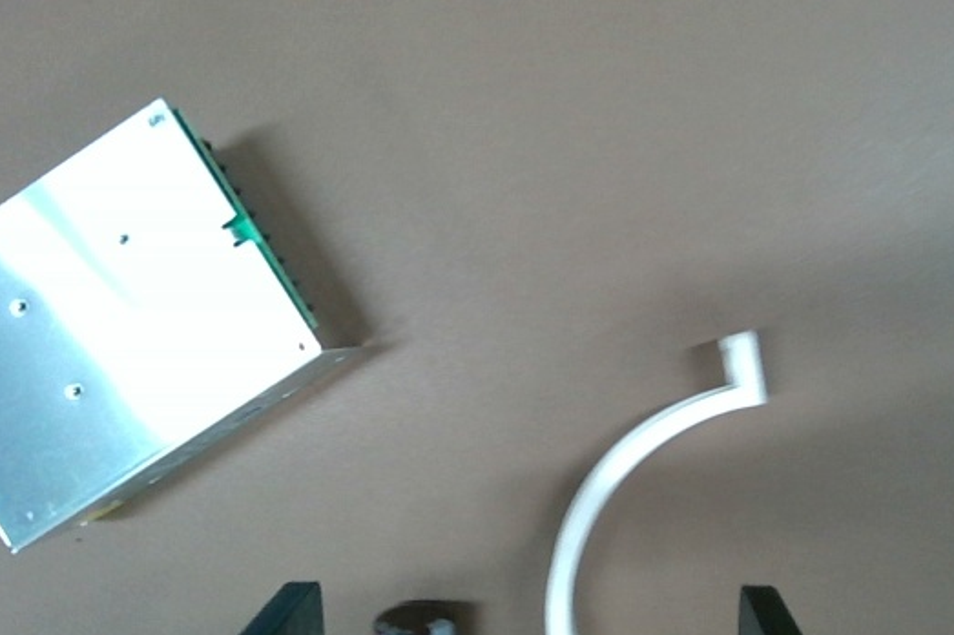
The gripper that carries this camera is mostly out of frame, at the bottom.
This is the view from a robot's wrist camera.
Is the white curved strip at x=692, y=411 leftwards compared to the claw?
nope
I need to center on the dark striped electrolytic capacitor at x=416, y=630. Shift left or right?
Confirmed: left.
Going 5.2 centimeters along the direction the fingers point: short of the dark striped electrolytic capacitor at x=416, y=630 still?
yep
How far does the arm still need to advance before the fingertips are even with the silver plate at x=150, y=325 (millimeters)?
Approx. 74 millimeters.
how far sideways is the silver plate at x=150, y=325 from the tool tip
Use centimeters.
Maybe 13.1 centimeters to the left.
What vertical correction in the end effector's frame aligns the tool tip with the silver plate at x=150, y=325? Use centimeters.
The gripper should go 6.6 centimeters up.
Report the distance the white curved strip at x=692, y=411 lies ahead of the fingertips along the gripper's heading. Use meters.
0.081 meters or so.
